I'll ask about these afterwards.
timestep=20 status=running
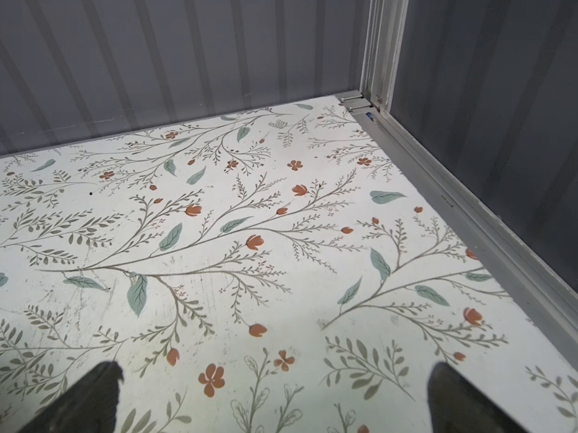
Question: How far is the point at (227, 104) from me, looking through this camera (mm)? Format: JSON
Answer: {"answer_mm": 459}

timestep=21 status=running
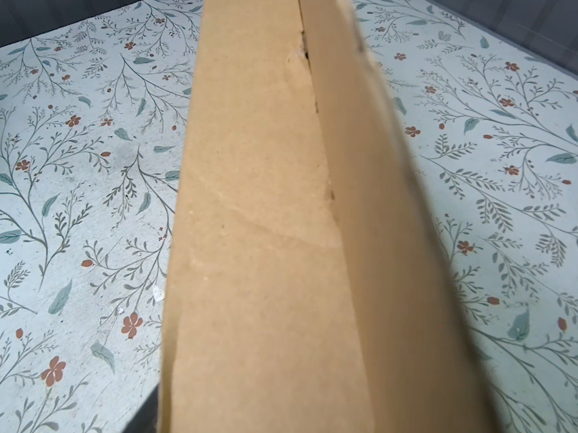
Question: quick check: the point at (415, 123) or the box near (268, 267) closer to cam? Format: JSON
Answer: {"answer": "box near (268, 267)"}

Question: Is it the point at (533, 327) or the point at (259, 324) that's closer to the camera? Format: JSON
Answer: {"answer": "point at (259, 324)"}

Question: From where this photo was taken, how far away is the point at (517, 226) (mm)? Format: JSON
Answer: {"answer_mm": 311}

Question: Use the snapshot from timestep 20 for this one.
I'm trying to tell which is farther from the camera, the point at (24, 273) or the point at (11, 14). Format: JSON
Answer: {"answer": "point at (11, 14)"}

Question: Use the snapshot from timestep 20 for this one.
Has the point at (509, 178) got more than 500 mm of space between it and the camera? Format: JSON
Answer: {"answer": false}

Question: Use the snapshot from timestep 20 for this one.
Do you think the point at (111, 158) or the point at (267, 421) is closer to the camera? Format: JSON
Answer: {"answer": "point at (267, 421)"}

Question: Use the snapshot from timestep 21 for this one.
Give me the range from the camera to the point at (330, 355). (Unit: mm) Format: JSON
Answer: {"answer_mm": 69}

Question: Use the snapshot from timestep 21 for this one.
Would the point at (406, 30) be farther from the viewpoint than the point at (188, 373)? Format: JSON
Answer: {"answer": true}

